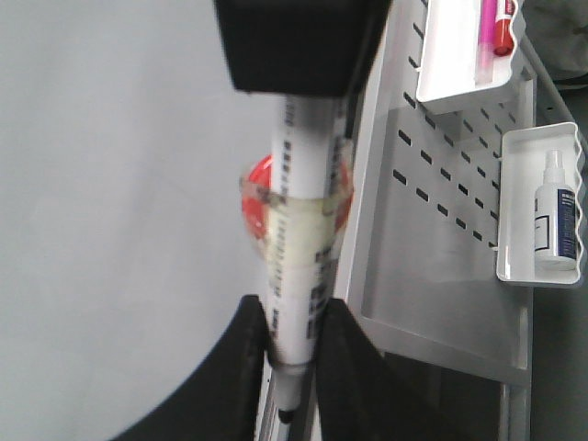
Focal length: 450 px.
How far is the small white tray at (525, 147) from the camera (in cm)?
53.9
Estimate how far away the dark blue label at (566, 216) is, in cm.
50.4
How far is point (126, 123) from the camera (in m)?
0.216
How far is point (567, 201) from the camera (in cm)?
49.6
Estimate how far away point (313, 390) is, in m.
0.274
